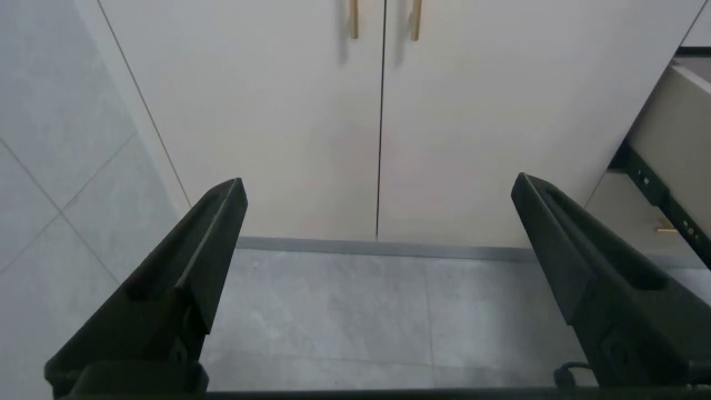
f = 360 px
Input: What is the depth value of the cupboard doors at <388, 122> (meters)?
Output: Close to 0.591 m.
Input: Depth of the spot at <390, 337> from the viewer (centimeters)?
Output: Its depth is about 75.6 cm.
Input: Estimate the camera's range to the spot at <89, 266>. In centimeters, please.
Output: About 53.8 cm from the camera.
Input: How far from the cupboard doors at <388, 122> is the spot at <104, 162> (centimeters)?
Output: The distance is about 45.1 cm.
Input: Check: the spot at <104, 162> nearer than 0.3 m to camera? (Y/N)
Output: N
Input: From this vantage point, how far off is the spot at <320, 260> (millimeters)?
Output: Roughly 901 mm from the viewpoint.
